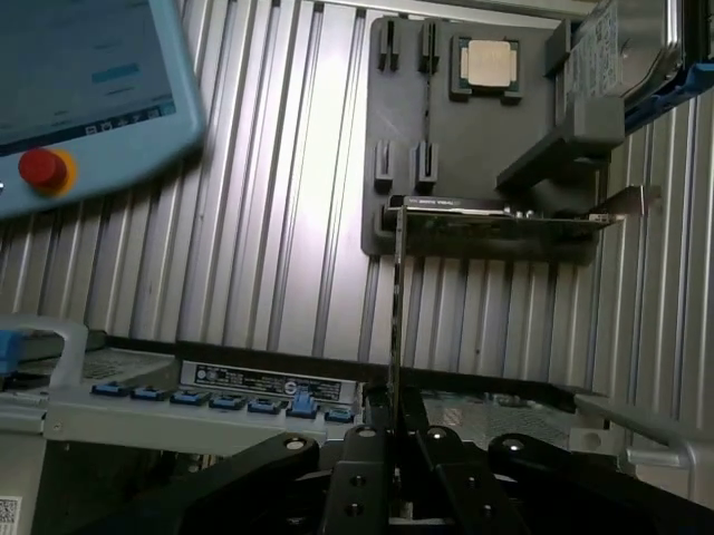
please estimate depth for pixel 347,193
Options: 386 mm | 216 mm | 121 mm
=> 386 mm
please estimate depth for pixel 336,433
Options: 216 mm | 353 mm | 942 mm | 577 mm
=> 216 mm
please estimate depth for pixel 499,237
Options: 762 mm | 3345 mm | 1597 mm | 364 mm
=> 364 mm
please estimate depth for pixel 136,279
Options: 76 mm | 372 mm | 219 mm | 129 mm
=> 372 mm
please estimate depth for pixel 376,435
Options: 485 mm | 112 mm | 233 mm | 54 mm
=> 112 mm
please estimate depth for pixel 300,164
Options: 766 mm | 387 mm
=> 387 mm
